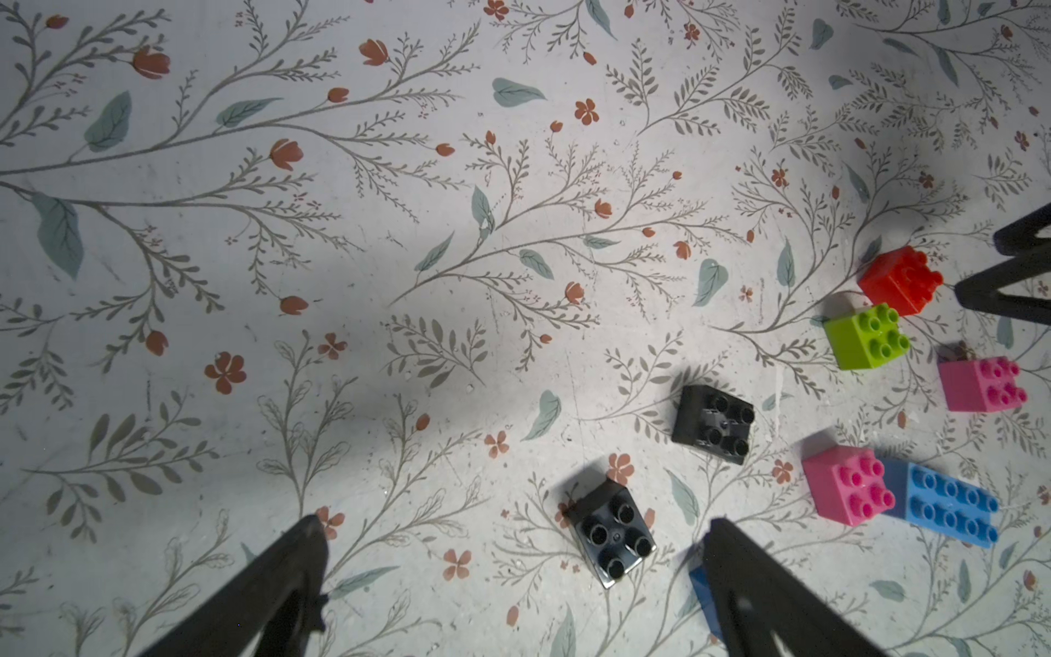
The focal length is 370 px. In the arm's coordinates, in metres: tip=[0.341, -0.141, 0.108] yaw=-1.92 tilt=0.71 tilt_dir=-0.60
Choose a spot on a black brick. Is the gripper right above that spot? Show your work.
Black brick: at (615, 532)
Where the gripper would land: (487, 477)
Gap right in the picture: about 0.059 m
Gap up in the picture: about -0.022 m
Picture right, in the arm's axes = (cos(yaw), sin(yaw)) = (cos(-1.92), sin(-1.92)) = (-0.342, -0.940)
Picture up, in the arm's axes = (-sin(yaw), cos(yaw)) = (0.940, -0.342)
Move = gap right * picture right + gap up * picture up = 0.059 * (-0.342, -0.940) + (-0.022) * (0.940, -0.342) = (-0.041, -0.048) m
Target = tip + move = (0.341, -0.141) + (-0.041, -0.048) = (0.300, -0.189) m
Length of the move = sqrt((-0.041)^2 + (-0.048)^2) = 0.063 m
Lined up (within 0.02 m)? 0.063 >= 0.02, so no
